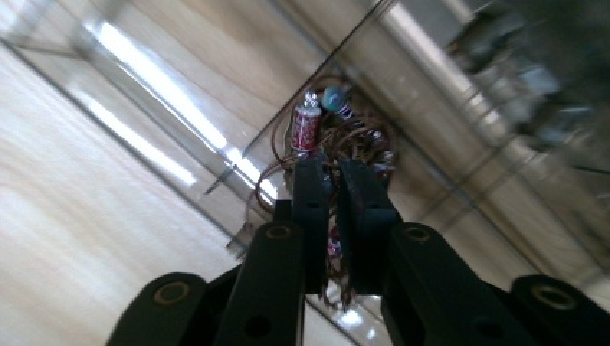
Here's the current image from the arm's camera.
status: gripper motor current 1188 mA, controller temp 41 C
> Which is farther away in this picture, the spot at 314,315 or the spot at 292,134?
spot at 314,315
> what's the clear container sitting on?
A light wood-look surface
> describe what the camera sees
A black two-jaw gripper is reaching over a clear divided container holding a tangle of brown cord with colorful beads, on a light wood-look surface.
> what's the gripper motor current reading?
The gripper motor current is 1188 mA.
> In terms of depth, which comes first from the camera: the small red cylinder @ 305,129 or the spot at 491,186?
small red cylinder @ 305,129
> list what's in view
Black gripper jaws, a clear divided container, tangled brown cord, a red patterned bead, a blue-green bead, some blurry silvery items and a light wood-look surface.
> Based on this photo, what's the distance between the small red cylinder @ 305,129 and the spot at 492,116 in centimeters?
7.6
